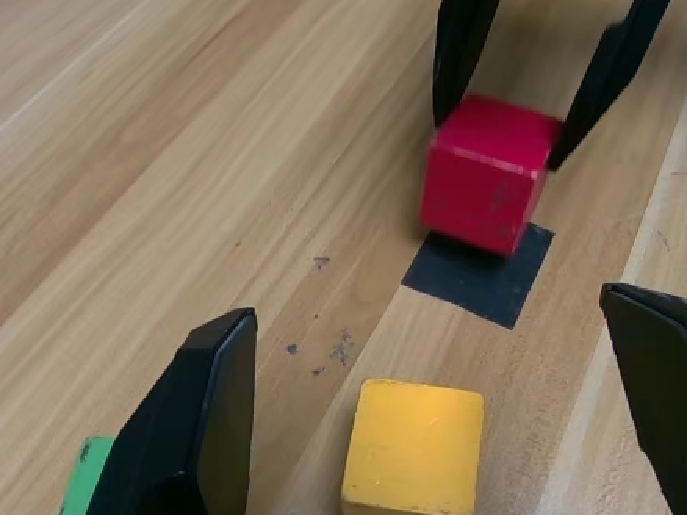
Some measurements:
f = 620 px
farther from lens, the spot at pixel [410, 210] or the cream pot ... No cream pot in this image
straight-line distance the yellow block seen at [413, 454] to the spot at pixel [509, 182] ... 10.0 cm
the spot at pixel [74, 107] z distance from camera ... 33.0 cm
